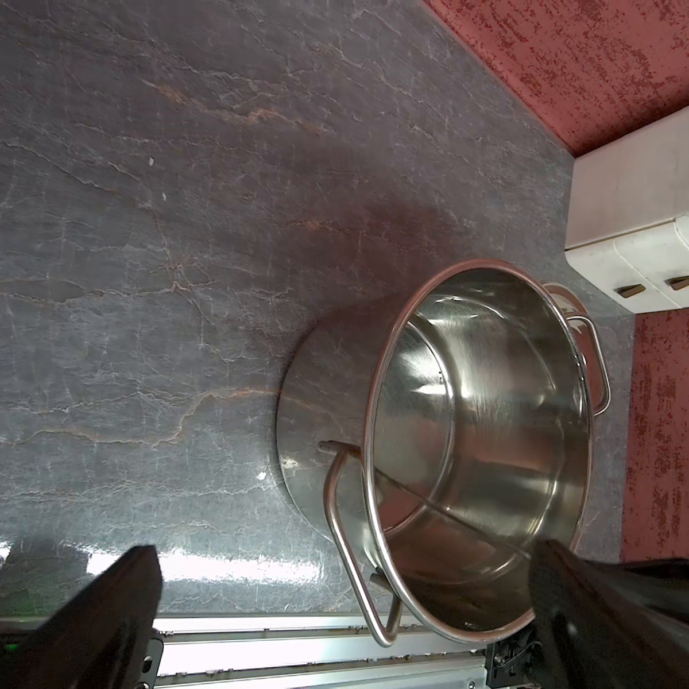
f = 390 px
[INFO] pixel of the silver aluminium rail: (274,650)
